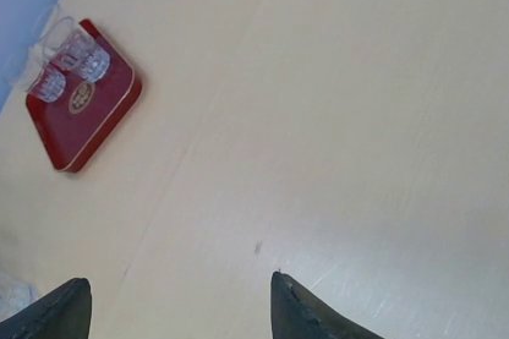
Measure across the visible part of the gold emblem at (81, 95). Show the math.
Actual size ≈ 4.9 cm
Opposite edges: (73, 112), (89, 82)
Size in pixels = √((89 − 73)² + (112 − 82)²) = 34 px
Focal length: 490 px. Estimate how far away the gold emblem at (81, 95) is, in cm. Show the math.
Distance = focal length × actual size ÷ size in pixels = 490 × 4.9 ÷ 34 = 70.6 cm
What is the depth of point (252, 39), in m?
0.499
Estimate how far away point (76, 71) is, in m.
0.669
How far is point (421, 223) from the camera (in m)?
0.324
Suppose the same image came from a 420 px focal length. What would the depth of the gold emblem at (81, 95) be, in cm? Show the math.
Distance = focal length × actual size ÷ size in pixels = 420 × 4.9 ÷ 34 = 60.5 cm
